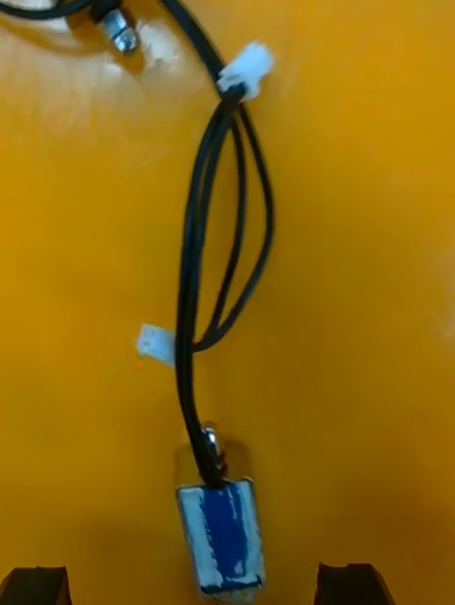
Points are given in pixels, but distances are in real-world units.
line length the spot at pixel <75, 353> to the spot at pixel <104, 163>: 38 mm
the spot at pixel <75, 353> depth from viewpoint: 110 mm
the spot at pixel <127, 444> distance from viewpoint: 117 mm
the spot at pixel <125, 282> to the spot at pixel <31, 101> dist: 36 mm
the spot at pixel <104, 163> distance to camera: 100 mm
the spot at pixel <31, 101> depth (from camera): 96 mm
the spot at pixel <195, 194> distance to camera: 97 mm
the spot at pixel <127, 444> ↔ the spot at pixel <195, 194> distance: 56 mm
